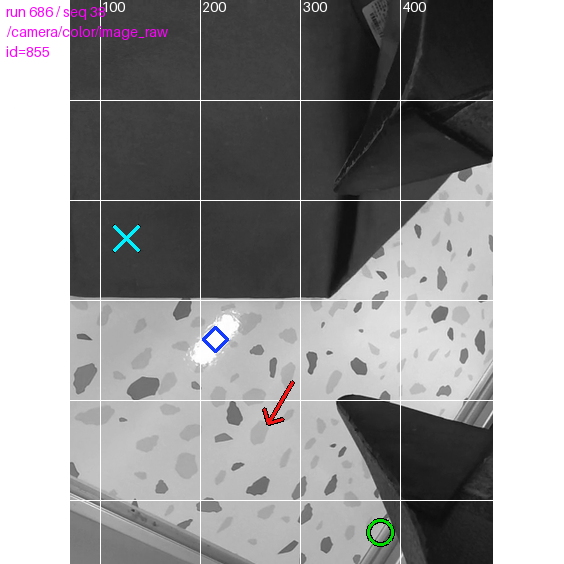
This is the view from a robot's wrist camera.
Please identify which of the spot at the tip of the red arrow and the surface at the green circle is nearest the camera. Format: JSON {"answer": "spot at the tip of the red arrow"}
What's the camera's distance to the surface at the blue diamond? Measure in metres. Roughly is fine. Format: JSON {"answer_m": 0.25}
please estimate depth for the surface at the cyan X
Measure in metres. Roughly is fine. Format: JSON {"answer_m": 0.22}
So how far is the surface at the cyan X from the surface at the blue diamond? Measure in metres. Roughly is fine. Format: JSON {"answer_m": 0.09}
